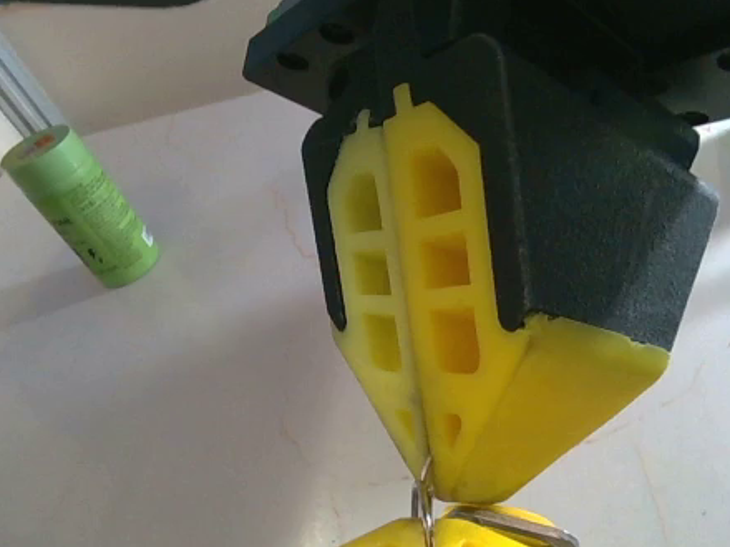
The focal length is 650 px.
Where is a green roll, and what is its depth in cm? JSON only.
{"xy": [50, 164], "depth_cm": 40.5}
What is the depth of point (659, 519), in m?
0.249
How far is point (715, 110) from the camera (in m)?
0.120
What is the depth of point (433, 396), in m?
0.103
